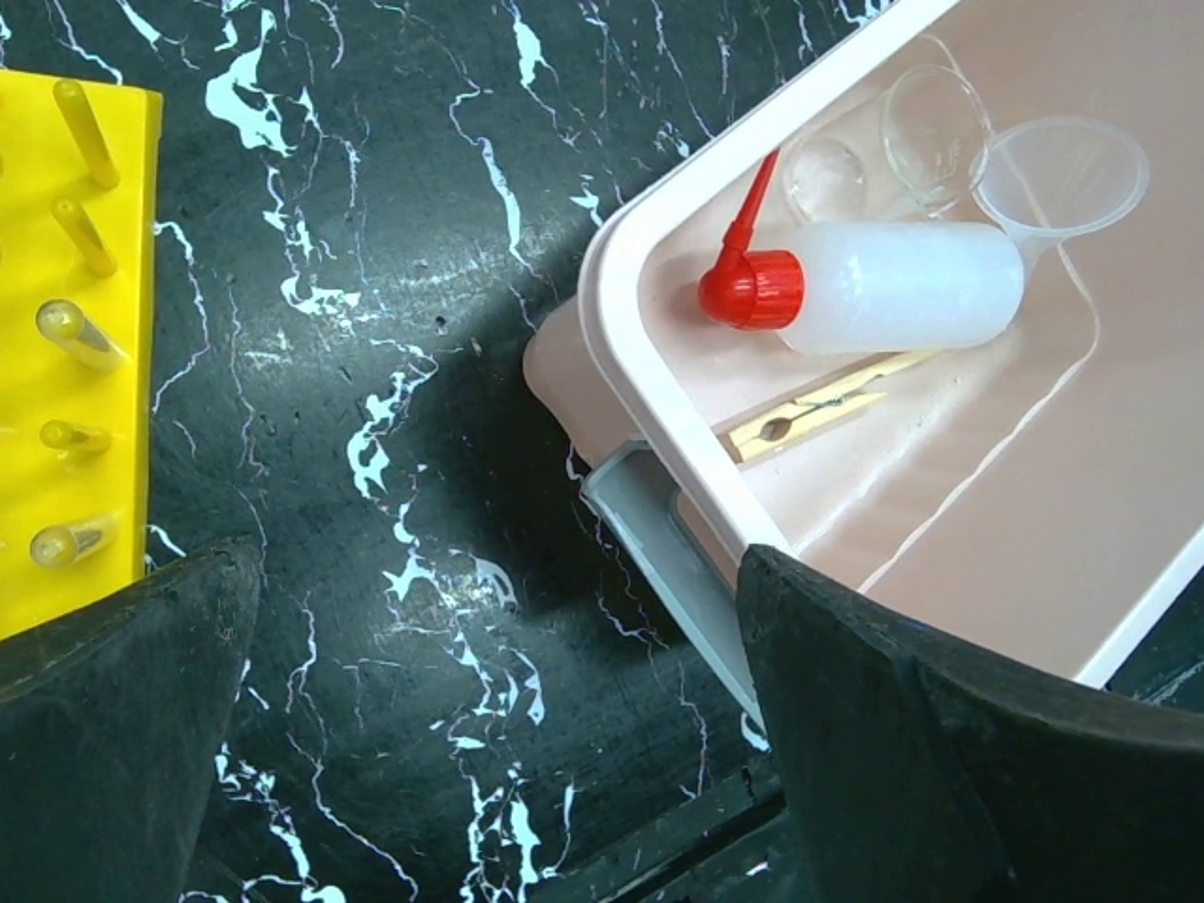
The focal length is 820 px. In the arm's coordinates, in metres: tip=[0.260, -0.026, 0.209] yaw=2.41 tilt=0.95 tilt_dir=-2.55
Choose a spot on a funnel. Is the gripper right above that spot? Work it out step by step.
Funnel: at (1061, 187)
Spot straight below the gripper: (349, 516)
Error right in the image ≈ 0.307 m
Error up in the image ≈ 0.148 m
Image right, in the arm's axes = (cos(yaw), sin(yaw)) = (cos(2.41), sin(2.41)) = (-0.744, 0.668)
Image up, in the arm's axes = (-sin(yaw), cos(yaw)) = (-0.668, -0.744)
Move = error right · image right + error up · image up = 0.307 · (-0.744, 0.668) + 0.148 · (-0.668, -0.744) = (-0.327, 0.095) m
New position = tip + move = (0.260, -0.026) + (-0.327, 0.095) = (-0.067, 0.069) m
Length of the move = √((-0.327)² + 0.095²) = 0.341 m
Lined up (within 0.02 m)? 0.341 ≥ 0.02, so no
